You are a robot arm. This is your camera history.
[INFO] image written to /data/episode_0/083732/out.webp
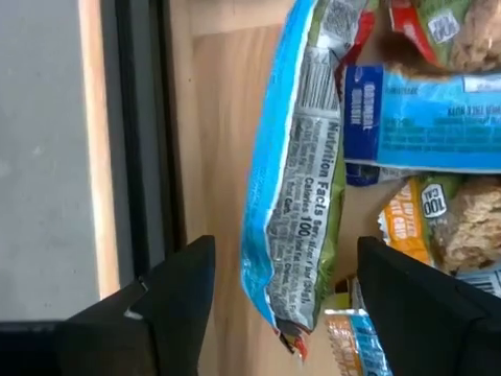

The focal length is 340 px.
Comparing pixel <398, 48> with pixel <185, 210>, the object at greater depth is pixel <185, 210>.
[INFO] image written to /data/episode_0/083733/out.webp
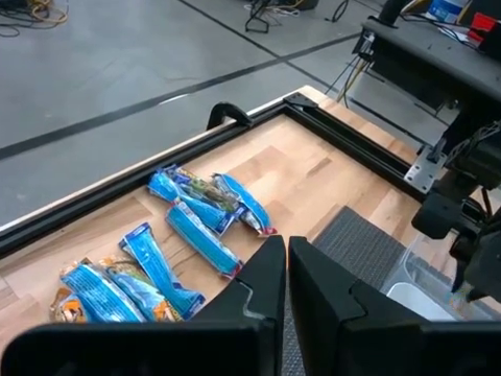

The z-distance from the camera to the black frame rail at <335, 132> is 70.1 cm.
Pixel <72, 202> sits 41.7 cm from the camera.
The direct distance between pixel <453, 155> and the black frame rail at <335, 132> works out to 22.2 cm.
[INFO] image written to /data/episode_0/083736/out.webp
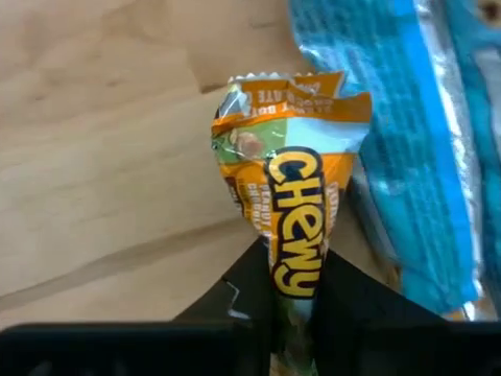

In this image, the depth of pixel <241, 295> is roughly 6.7 cm.
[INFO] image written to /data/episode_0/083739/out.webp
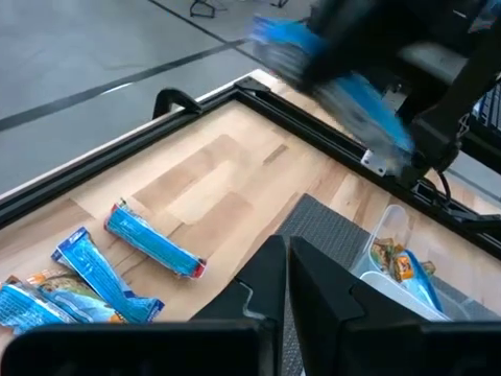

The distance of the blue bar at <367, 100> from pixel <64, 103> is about 196.8 cm.
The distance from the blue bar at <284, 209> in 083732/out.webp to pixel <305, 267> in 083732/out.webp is 1.9 cm.
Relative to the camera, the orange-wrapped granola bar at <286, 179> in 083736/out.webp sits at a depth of 7.3 cm.
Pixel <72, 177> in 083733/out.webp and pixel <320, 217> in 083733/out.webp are 135.8 cm apart.
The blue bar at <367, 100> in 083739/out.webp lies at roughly 17.7 cm from the camera.
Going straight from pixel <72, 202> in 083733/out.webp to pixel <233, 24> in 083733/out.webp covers 326.9 cm.
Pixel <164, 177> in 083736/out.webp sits 10.2 cm from the camera.
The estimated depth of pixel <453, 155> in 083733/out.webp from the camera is 58.7 cm.
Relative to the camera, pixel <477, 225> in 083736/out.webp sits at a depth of 8.4 cm.
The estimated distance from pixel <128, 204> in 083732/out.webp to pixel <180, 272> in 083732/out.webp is 5.6 cm.
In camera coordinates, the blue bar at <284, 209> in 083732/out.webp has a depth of 10.4 cm.
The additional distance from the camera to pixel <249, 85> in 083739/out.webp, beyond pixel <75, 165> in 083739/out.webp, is 28.5 cm.
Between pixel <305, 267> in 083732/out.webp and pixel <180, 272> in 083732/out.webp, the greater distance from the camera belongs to pixel <305, 267> in 083732/out.webp.
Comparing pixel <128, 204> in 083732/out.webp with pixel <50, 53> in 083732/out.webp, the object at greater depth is pixel <50, 53> in 083732/out.webp.
